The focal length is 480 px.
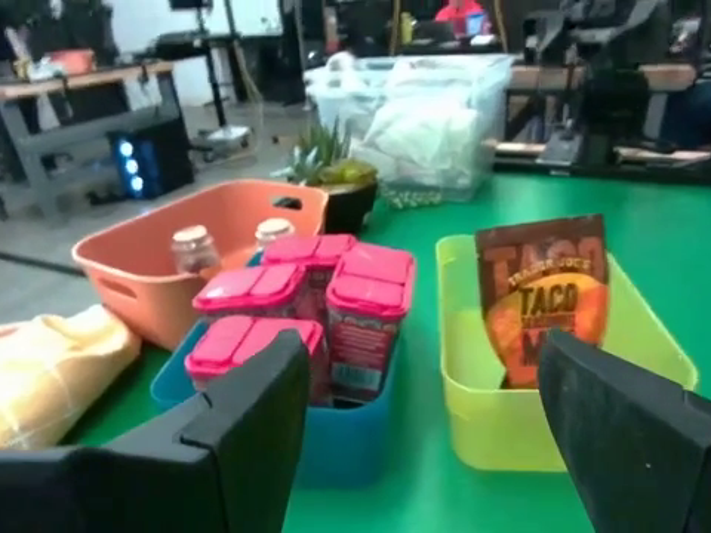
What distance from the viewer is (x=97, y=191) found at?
12.919 feet

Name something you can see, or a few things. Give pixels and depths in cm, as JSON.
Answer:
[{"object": "blue bin", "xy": [360, 453], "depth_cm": 25.9}]

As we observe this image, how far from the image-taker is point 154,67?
3751 mm

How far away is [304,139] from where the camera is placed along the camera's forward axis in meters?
0.58

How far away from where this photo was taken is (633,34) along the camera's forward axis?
466 mm

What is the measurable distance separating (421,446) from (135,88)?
427.3cm

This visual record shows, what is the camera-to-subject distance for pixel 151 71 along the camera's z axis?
3.75 meters

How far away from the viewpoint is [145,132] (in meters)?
3.63

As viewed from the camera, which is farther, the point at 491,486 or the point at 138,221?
the point at 138,221

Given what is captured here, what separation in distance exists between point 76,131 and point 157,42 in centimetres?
102.6

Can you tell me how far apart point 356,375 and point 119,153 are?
3.94 metres

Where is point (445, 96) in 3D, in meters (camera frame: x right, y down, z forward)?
(0.114, -0.214, 0.602)

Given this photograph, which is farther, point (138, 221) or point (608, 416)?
point (138, 221)

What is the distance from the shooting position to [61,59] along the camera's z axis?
3.23m

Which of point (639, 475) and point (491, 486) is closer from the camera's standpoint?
point (639, 475)

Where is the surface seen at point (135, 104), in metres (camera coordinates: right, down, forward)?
(-1.747, -1.292, 3.896)

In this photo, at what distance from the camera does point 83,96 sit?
3.58 metres
